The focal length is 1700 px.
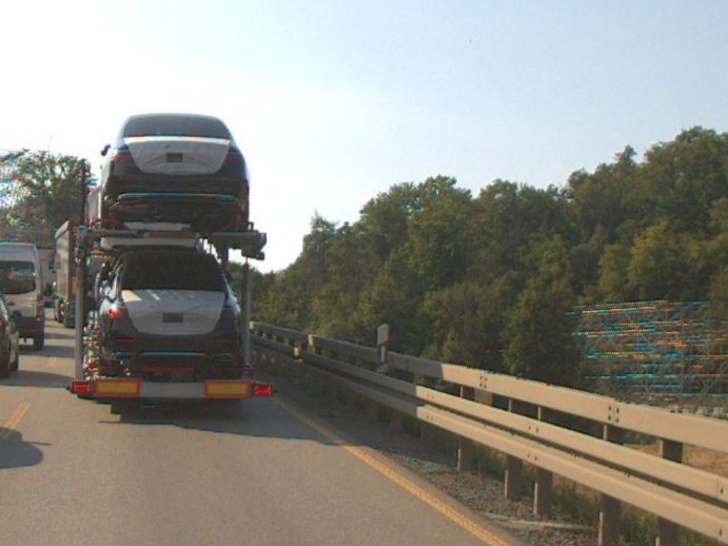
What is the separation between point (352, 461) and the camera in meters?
16.1

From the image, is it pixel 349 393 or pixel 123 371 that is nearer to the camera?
pixel 123 371

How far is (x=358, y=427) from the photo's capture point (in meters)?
20.6

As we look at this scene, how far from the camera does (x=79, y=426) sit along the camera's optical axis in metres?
19.4

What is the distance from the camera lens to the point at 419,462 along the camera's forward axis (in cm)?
1653

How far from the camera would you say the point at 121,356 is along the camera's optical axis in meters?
20.6

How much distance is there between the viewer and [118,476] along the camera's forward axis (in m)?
14.2

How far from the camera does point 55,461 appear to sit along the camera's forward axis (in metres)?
15.4

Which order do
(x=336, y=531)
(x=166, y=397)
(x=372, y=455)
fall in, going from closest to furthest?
(x=336, y=531) → (x=372, y=455) → (x=166, y=397)

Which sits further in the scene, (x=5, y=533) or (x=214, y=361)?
(x=214, y=361)

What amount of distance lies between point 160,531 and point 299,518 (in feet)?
4.06

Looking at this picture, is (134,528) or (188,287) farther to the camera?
(188,287)

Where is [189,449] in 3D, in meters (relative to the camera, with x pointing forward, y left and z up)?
(16.98, 1.75, -1.69)

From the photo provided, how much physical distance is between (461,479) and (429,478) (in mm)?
429

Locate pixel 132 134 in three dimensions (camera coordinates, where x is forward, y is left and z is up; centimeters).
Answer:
(2112, 290, 165)

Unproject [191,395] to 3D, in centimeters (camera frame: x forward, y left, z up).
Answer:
(2084, 213, -144)

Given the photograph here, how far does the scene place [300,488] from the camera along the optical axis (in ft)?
45.8

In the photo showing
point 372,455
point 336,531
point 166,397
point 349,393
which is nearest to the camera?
point 336,531

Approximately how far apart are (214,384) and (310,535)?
9836mm

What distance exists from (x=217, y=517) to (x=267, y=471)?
307 cm

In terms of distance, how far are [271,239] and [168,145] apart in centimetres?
219

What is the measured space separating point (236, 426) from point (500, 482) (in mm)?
5194

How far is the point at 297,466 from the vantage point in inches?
612
